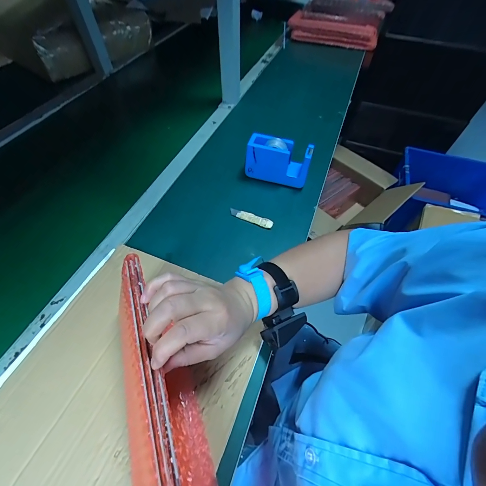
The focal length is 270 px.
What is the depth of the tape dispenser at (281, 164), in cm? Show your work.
Edge pixels: (245, 154), (309, 167)
True size across the line of sight ~ 13.3 cm
Size in pixels = sqrt((309 - 245)**2 + (167 - 154)**2) = 65 px
Distance = focal length * true size / size in pixels = 270 * 13.3 / 65 = 55.2 cm
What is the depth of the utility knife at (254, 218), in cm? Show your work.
Edge pixels: (230, 211), (272, 225)
True size across the line of sight ~ 8.6 cm
Size in pixels = sqrt((272 - 230)**2 + (225 - 211)**2) = 44 px
Distance = focal length * true size / size in pixels = 270 * 8.6 / 44 = 52.8 cm
